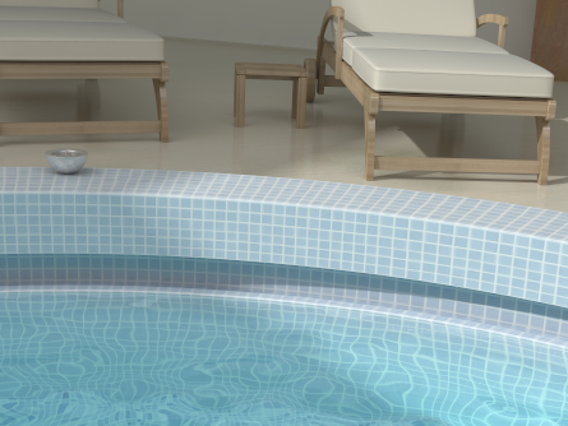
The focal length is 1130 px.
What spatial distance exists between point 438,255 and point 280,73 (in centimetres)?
193

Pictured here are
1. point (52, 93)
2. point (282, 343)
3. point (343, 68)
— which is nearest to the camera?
point (282, 343)

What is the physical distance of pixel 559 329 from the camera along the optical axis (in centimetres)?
352

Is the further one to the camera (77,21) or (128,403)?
(77,21)

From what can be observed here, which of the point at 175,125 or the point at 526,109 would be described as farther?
the point at 175,125

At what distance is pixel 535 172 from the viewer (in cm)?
442

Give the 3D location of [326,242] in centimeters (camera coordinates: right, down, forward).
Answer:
(14, 10, 365)

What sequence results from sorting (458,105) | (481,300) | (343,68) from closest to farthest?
1. (481,300)
2. (458,105)
3. (343,68)

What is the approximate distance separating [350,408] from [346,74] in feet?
7.55

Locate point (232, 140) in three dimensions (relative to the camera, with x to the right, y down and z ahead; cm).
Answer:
(-22, -31, 497)

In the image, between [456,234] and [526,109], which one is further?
[526,109]

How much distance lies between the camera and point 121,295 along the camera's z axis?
3740 millimetres

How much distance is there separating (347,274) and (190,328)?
596 mm

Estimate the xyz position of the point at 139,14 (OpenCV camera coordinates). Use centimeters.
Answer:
(-103, -142, 840)

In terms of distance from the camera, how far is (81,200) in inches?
145

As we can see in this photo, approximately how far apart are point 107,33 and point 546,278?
2246mm

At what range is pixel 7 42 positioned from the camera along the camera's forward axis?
14.9ft

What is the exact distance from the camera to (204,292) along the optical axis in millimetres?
3771

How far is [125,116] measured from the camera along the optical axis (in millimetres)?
5397

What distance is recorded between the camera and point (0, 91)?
5908mm

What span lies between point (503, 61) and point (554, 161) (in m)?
0.59

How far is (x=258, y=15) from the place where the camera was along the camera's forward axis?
26.7 ft

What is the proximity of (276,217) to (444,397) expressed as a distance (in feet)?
3.01
